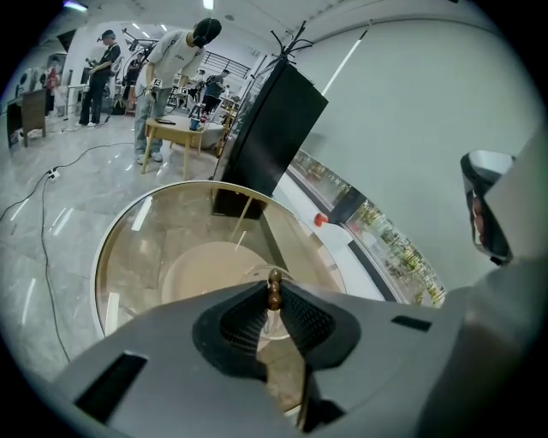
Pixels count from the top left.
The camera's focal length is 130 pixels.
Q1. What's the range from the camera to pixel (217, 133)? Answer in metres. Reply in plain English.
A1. Along the camera's viewing axis, pixel (217, 133) is 1.767 m out.

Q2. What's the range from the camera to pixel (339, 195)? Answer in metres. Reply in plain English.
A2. Along the camera's viewing axis, pixel (339, 195) is 0.987 m out.

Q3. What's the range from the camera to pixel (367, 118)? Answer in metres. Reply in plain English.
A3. Along the camera's viewing axis, pixel (367, 118) is 0.600 m out.

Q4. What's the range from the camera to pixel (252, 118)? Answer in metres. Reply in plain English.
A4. Along the camera's viewing axis, pixel (252, 118) is 0.579 m out.

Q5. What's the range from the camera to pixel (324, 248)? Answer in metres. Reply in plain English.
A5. Along the camera's viewing axis, pixel (324, 248) is 0.470 m out.

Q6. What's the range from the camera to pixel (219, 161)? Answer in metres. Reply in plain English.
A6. Along the camera's viewing axis, pixel (219, 161) is 0.945 m out.

